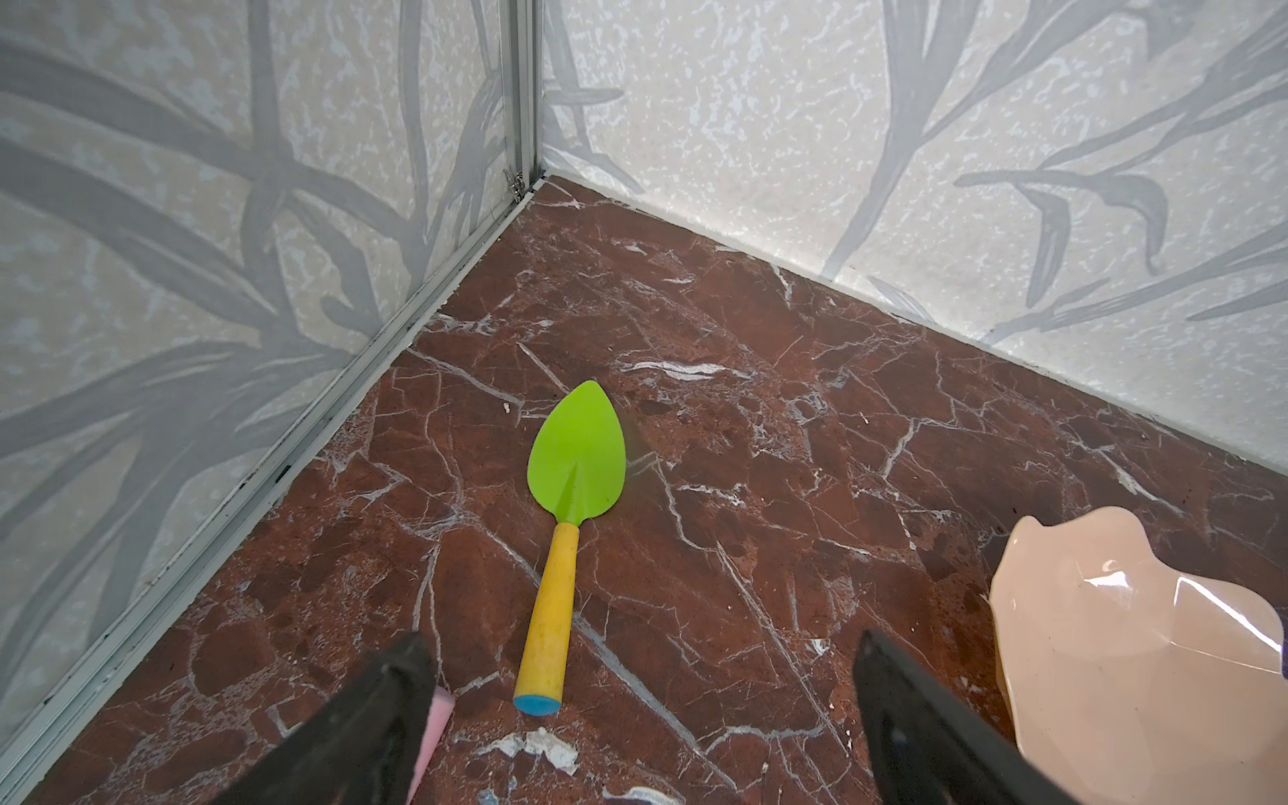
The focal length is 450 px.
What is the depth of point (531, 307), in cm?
41.8
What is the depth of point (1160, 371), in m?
0.503
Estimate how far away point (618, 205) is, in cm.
52.1
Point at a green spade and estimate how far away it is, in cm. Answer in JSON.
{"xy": [579, 448], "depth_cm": 34.1}
